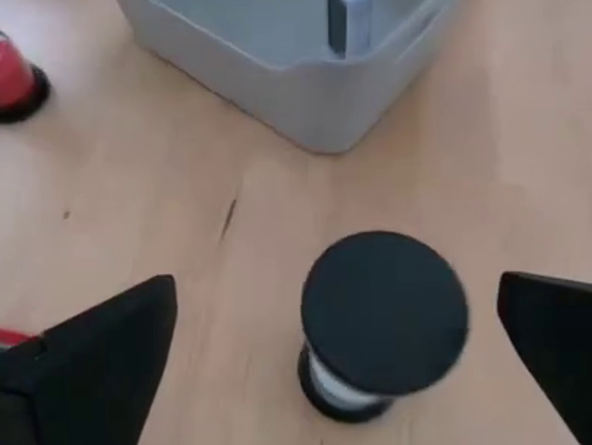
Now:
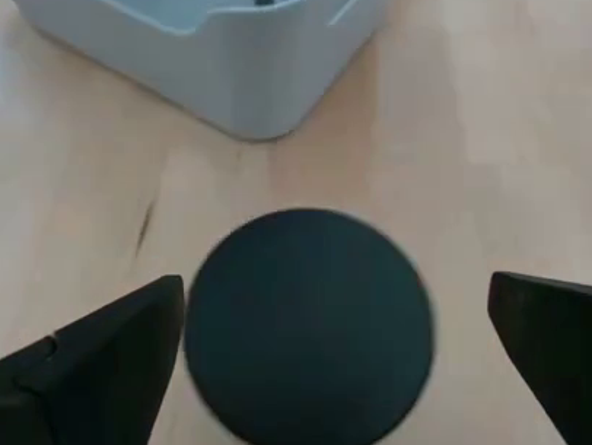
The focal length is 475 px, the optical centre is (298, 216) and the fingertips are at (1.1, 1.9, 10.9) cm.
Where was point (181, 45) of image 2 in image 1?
[275, 81]
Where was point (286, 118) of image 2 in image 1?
[349, 138]
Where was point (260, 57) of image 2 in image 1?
[336, 94]
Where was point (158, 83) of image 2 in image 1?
[242, 101]
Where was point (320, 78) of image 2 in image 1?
[379, 106]
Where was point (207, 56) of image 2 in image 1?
[294, 90]
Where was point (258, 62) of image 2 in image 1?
[334, 97]
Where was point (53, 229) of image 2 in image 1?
[156, 214]
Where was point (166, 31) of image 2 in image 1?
[263, 67]
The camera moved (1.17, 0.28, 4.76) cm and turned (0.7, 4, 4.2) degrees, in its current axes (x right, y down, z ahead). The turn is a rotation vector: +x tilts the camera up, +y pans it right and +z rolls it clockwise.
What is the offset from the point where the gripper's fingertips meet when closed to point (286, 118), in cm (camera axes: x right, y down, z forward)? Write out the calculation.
Match in image 1: (349, 138)
Lens distortion: small
Corrected for the turn = (349, 138) rotated by (-0.7, -4, -4.2) degrees = (310, 142)
Disparity in x = 310 - 286 = 24 px
Pixels from centre = 310 - 298 = 12 px
Depth = (focal length × move right - pixels from centre × move ahead) / disparity = (475 × 1.17 - 12 × 4.76) / 24 = (555.75 - 57.12) / 24 = 498.63 / 24 = 20.8 cm
Right of the camera = (x - centre x) × depth / focal length = (286 - 298) × 20.8 / 475 = -0.5 cm
Down from the camera = (y - centre y) × depth / focal length = (118 - 216) × 20.8 / 475 = -4.3 cm
From the fingertips = (right, down, depth) - fingertips = (-0.5, -4.3, 20.8) - (1.1, 1.9, 10.9) = (-1.6, -6.2, 9.9) cm
Between the fingers? no
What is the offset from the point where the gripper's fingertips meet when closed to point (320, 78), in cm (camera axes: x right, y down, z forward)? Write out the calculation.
Match in image 1: (379, 106)
Lens distortion: small
Corrected for the turn = (379, 106) rotated by (-0.7, -4, -4.2) degrees = (337, 109)
Disparity in y = 109 - 78 = 31 px
Pixels from centre = 109 - 216 = -107 px
Depth = (focal length × move down - pixels from centre × move ahead) / disparity = (475 × 0.28 - (-107) × 4.76) / 31 = (133 - (-509.32)) / 31 = 642.32 / 31 = 20.7 cm
Right of the camera = (x - centre x) × depth / focal length = (320 - 298) × 20.7 / 475 = 1.0 cm
Down from the camera = (y - centre y) × depth / focal length = (78 - 216) × 20.7 / 475 = -6.0 cm
From the fingertips = (right, down, depth) - fingertips = (1.0, -6.0, 20.7) - (1.1, 1.9, 10.9) = (-0.1, -7.9, 9.8) cm
Between the fingers? no
